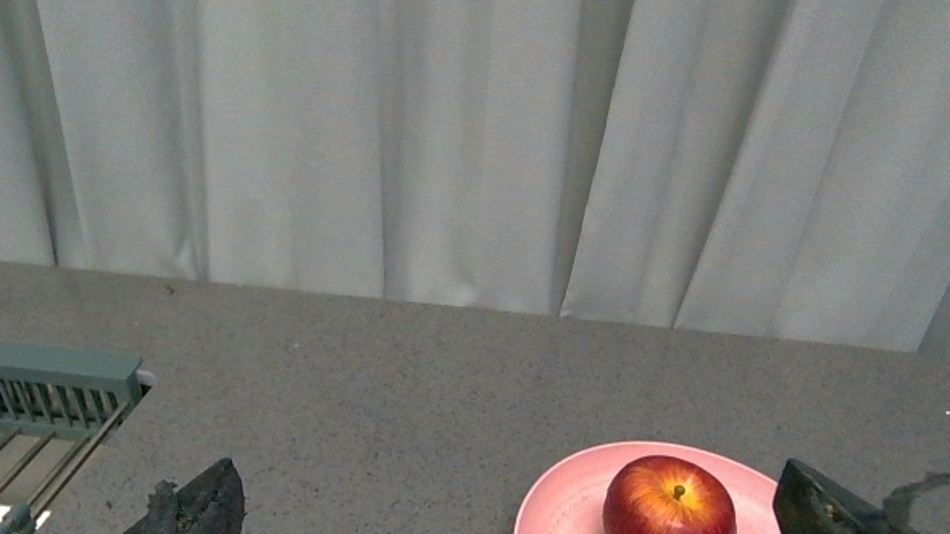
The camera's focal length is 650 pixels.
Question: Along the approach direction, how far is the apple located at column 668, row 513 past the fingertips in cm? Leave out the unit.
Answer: 20.3

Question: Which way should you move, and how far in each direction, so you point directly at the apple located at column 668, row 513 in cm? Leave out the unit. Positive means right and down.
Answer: [12.2, 19.8]

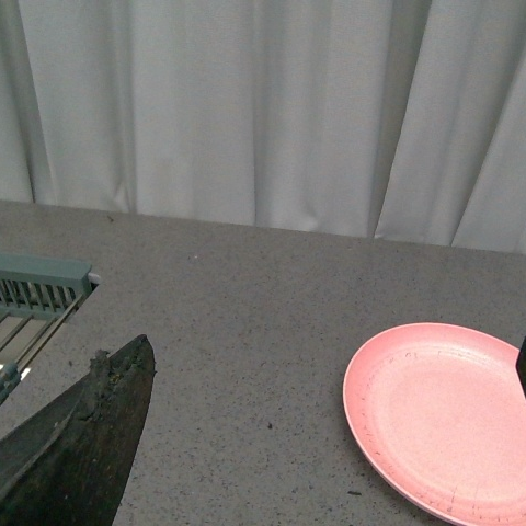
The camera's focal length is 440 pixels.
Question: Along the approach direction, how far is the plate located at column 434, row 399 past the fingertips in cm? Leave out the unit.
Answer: 23.5

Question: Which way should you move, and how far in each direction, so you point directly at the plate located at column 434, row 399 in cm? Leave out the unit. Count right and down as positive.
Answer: [13.5, 26.6]

